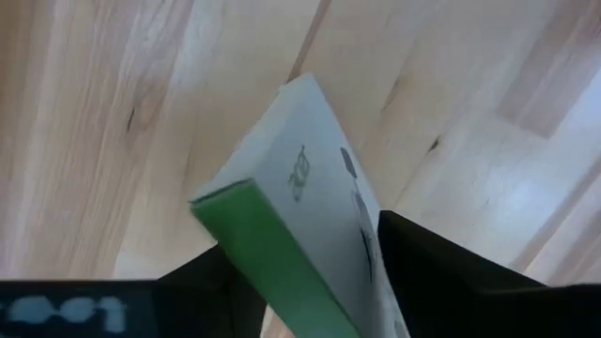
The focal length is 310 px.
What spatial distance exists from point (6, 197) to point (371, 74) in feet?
0.544

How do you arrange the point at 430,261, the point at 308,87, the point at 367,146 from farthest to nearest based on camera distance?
the point at 367,146 > the point at 308,87 > the point at 430,261

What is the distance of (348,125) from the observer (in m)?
0.138

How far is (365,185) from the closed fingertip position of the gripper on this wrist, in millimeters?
40

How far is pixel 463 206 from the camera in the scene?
0.163m

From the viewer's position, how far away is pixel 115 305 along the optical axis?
0.116 ft

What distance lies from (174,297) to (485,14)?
154mm

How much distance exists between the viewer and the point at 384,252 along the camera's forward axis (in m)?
0.099

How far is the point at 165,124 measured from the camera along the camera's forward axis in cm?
12.7

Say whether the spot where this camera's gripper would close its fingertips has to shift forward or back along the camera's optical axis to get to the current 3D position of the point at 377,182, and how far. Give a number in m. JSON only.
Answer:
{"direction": "forward", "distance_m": 0.041}

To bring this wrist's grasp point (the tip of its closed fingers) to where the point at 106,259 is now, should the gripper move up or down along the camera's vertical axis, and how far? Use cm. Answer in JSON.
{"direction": "down", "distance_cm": 2.4}

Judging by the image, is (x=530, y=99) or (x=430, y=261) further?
(x=530, y=99)

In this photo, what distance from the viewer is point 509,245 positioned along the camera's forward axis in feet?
0.584

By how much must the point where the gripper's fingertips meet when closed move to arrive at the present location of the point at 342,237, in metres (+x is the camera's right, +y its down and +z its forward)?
(0.001, -0.001, -0.026)

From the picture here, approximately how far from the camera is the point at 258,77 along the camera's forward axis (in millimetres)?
125

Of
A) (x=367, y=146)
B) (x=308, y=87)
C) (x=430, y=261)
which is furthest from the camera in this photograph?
(x=367, y=146)

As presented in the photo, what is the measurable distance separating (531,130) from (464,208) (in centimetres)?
5.1

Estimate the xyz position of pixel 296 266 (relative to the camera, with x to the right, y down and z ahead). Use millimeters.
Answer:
(-1, 19, 61)

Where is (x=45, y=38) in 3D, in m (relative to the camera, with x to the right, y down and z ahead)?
(-0.094, -0.049, 0.110)

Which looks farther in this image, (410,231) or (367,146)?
(367,146)

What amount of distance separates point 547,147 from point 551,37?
55mm

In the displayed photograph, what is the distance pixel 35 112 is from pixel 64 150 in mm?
17

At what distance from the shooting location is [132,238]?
144mm

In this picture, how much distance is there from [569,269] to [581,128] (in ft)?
0.316

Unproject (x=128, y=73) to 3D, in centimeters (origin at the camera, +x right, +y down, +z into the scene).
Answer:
(-6.9, -3.8, 11.8)

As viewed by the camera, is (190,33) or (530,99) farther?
(530,99)

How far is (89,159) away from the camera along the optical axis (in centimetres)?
12.8
